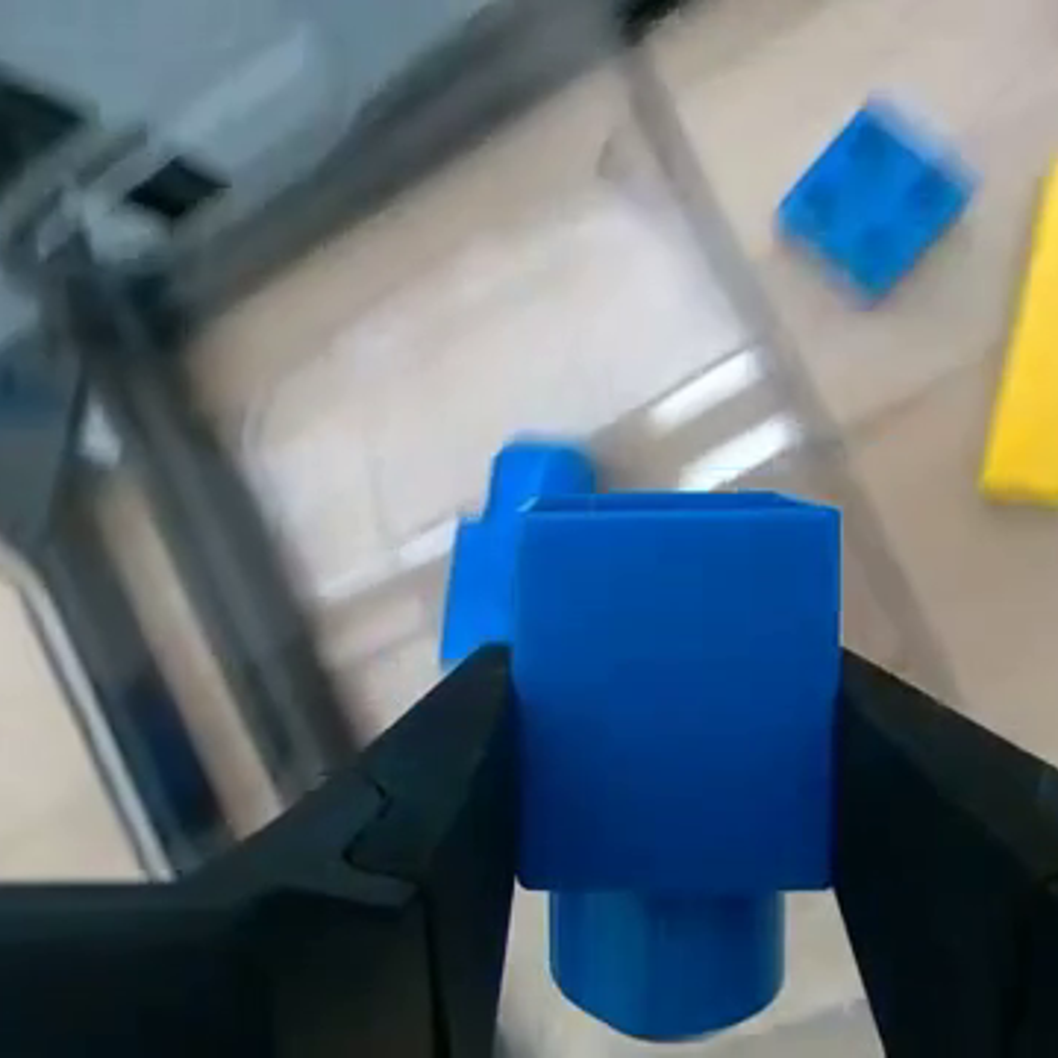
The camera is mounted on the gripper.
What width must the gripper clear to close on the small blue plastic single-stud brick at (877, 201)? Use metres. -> About 0.031 m
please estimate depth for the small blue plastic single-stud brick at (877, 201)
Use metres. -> About 0.214 m
